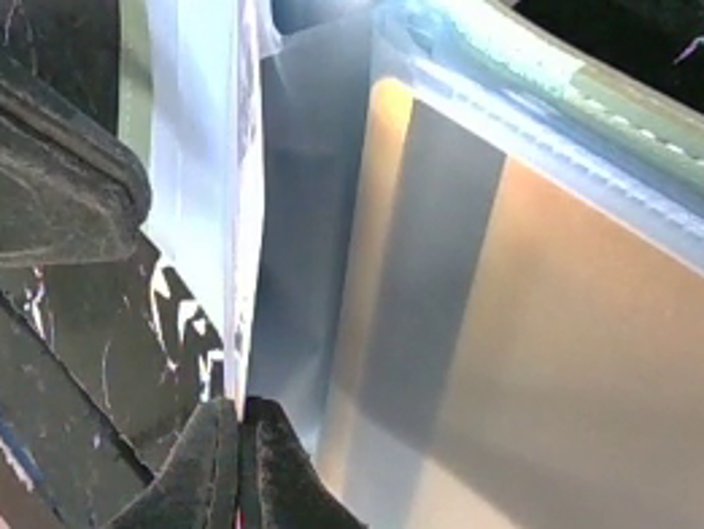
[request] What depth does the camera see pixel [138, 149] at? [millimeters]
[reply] 215 millimetres
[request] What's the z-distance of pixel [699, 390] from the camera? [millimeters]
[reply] 127 millimetres
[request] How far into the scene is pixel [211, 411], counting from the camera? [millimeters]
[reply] 136 millimetres
